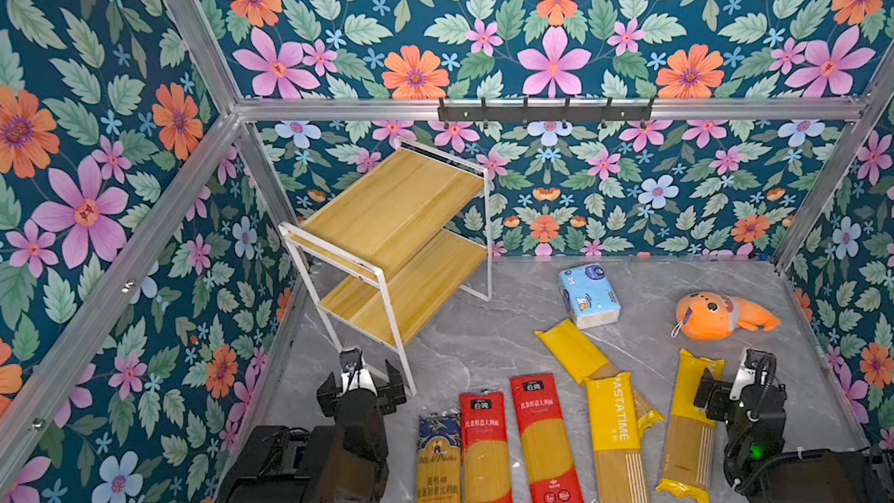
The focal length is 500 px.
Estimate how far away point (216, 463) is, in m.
0.94
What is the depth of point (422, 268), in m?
1.00
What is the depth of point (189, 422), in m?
0.87
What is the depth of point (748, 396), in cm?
73.4
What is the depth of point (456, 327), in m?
1.12
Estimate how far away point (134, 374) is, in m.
0.75
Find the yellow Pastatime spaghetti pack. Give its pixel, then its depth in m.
(613, 400), 0.946 m
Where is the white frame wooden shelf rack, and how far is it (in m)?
(408, 234), 0.815 m
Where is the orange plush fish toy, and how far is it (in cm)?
(705, 315), 101.5 cm
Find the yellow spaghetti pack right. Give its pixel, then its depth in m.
(688, 460), 0.889 m
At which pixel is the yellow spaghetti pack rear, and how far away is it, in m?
(586, 361), 1.027 m
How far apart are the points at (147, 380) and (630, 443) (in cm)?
80.0
